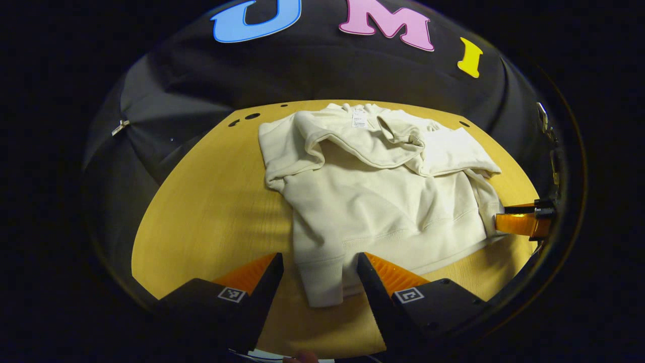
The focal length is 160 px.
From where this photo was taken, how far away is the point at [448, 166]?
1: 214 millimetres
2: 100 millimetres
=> 1
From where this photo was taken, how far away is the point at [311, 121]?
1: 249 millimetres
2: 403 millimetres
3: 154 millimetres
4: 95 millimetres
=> 1
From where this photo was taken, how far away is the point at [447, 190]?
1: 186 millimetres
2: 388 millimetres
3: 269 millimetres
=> 1
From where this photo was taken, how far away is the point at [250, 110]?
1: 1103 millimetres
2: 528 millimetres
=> 2
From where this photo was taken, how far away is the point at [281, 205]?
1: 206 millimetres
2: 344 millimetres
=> 1
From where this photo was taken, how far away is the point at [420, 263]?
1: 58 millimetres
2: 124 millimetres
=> 2
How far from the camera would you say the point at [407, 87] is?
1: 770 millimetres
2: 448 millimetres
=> 2
